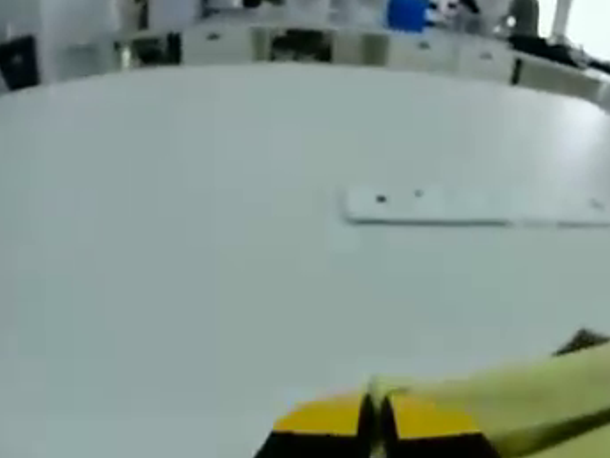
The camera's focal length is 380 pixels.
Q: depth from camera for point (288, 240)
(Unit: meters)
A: 0.239 meters
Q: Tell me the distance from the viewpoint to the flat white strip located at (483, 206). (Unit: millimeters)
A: 277 millimeters
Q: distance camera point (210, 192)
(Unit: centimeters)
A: 28.9 centimeters
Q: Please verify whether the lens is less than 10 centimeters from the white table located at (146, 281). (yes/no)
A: No
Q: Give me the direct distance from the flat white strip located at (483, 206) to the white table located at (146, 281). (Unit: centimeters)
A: 25.1 centimeters
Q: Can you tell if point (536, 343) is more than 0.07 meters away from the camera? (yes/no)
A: Yes
